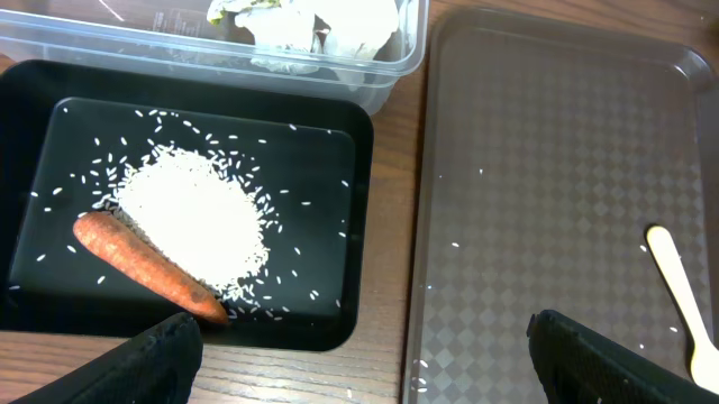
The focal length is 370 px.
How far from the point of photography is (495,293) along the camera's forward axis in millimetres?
311

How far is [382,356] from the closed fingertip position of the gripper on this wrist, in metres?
0.22

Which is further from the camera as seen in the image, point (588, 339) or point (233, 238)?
point (233, 238)

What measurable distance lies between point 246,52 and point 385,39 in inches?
4.46

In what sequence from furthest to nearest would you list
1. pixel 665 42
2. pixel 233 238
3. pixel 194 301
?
pixel 665 42 > pixel 233 238 > pixel 194 301

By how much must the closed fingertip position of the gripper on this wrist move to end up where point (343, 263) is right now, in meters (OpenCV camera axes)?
(-0.015, 0.016, 0.206)

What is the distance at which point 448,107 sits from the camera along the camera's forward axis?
1.108 feet

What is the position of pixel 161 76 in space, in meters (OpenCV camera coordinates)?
(-0.151, -0.094, 0.271)

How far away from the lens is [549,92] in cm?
35.3

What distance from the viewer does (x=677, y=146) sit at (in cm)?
35.9

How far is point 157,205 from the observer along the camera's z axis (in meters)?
0.29

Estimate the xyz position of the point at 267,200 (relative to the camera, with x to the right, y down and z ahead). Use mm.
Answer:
(-78, -2, 302)

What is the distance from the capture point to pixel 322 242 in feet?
0.99

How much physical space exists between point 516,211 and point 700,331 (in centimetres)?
19.3

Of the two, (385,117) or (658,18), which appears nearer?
(385,117)

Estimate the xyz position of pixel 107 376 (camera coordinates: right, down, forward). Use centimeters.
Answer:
(-4.5, 3.1, 6.4)

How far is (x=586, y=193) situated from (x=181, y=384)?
14.17 inches

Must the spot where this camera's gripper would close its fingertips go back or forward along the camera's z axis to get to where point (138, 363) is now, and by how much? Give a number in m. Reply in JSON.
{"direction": "back", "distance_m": 0.023}

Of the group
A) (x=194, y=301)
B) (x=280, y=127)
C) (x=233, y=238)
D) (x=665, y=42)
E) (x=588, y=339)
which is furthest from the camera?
(x=665, y=42)

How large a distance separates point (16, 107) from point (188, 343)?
0.970 ft

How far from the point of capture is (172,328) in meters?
0.08

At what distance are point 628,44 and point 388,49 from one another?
26.6 centimetres

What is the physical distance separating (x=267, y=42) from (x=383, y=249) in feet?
0.64

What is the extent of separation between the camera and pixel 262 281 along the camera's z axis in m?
0.29

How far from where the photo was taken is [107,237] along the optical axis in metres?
0.26

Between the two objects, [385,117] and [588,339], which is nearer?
[588,339]

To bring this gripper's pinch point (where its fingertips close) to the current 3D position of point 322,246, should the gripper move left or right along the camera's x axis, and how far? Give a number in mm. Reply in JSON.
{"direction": "left", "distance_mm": 32}
